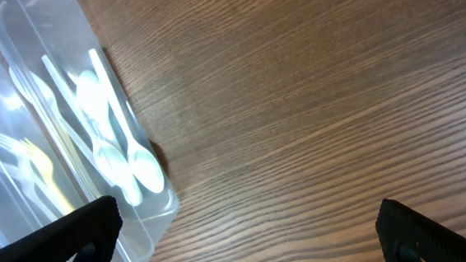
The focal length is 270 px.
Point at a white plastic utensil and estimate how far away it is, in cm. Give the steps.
Position in the image: (145, 166)
Edge pixels: (90, 56), (157, 192)
Apparent size = sqrt((157 - 90)^2 + (192 - 56)^2) = 152 px
True size: about 16.4 cm
Distance = focal length * true size / apparent size = 270 * 16.4 / 152 = 29.1 cm
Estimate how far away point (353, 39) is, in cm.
21.8
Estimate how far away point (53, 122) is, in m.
0.312
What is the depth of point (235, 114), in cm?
26.0
